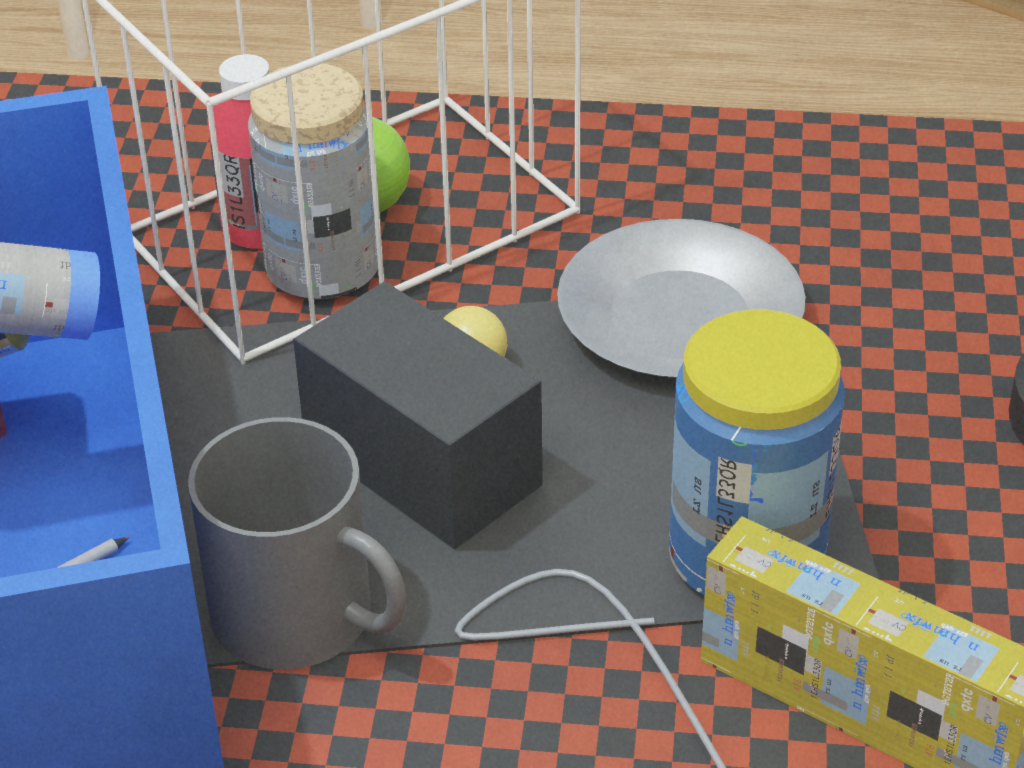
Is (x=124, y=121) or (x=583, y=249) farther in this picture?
(x=124, y=121)

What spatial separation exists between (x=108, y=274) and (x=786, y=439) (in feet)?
1.483

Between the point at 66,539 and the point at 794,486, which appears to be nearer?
the point at 794,486

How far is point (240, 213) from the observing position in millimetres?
1384

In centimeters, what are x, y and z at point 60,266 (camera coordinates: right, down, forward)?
(-23.3, -6.1, 113.6)

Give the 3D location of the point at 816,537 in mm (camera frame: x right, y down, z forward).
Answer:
(158, 80, 1145)

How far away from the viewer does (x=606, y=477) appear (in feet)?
4.074

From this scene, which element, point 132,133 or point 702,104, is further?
point 702,104

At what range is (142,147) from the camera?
1.314 m

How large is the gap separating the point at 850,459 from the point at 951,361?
0.354ft

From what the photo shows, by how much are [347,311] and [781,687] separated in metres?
0.320

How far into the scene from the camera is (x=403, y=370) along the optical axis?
1.191 metres

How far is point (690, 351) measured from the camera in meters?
1.103

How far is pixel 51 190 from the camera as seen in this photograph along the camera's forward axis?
1267 millimetres

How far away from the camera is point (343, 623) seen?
113.7 centimetres

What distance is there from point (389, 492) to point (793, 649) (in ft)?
0.837

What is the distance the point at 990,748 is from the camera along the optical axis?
104.7 centimetres

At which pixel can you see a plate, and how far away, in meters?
(669, 288), 1.358 meters
